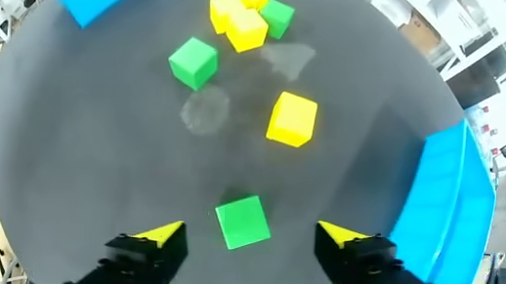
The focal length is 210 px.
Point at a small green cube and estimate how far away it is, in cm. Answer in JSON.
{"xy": [243, 222], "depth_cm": 12.4}
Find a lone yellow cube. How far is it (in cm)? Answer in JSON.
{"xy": [292, 118], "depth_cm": 14.9}
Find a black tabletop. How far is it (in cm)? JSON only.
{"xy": [105, 149], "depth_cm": 14.9}
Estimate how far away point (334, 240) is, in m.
0.087
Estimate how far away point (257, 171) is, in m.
0.166
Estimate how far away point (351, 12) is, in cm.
23.6
